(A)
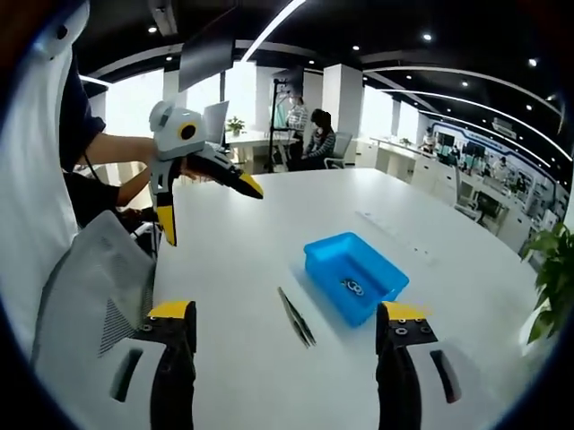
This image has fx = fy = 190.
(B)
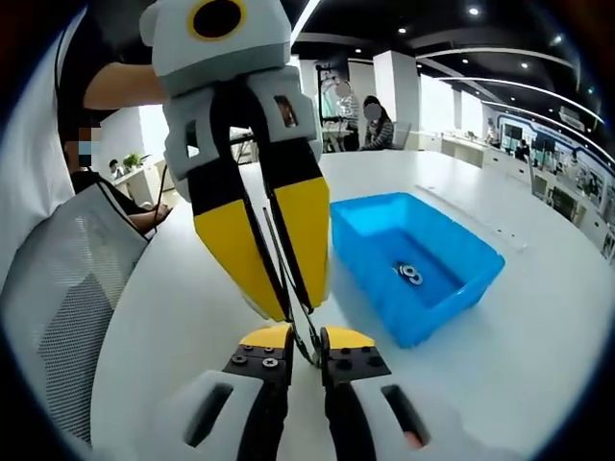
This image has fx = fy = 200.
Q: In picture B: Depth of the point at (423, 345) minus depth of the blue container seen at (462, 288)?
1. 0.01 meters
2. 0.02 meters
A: 2
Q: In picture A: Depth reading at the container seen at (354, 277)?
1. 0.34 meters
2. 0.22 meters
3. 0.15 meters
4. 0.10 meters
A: 1
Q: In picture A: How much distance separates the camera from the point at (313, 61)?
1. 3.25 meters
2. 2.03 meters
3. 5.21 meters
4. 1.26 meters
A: 1
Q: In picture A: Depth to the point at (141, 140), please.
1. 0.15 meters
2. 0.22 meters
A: 2
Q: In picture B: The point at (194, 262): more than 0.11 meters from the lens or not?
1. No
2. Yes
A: 2
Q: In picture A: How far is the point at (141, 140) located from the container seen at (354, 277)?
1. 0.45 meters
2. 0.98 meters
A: 1
